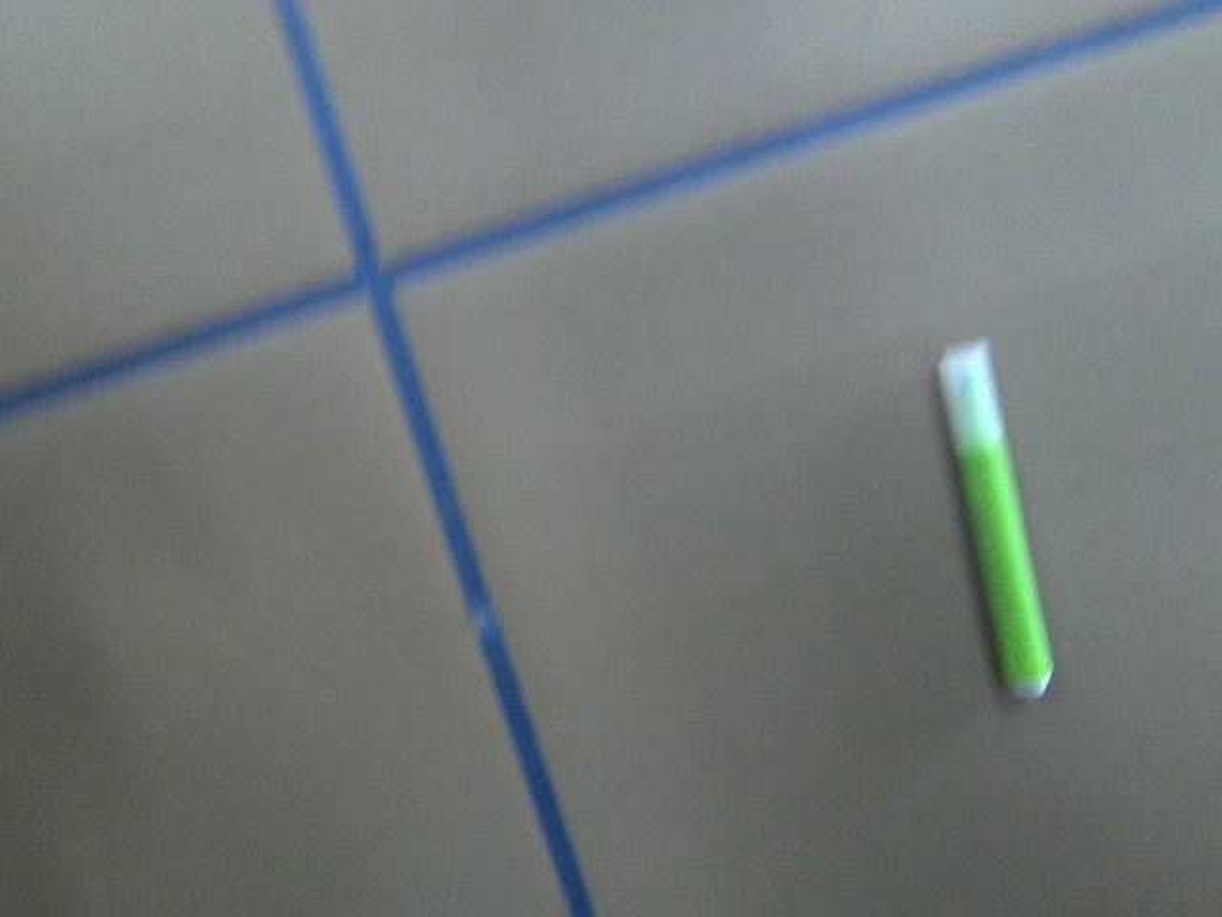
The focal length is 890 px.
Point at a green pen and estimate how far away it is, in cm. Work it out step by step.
Position in the image: (965, 371)
Edges: (960, 344), (1032, 698)
Size in the image = √((1032 - 960)² + (698 - 344)²) = 361 px
True size ≈ 14.4 cm
Distance = focal length · true size / size in the image = 890 · 14.4 / 361 = 35.5 cm
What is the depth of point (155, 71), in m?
0.33
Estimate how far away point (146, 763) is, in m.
0.35
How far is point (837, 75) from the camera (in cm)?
33.7
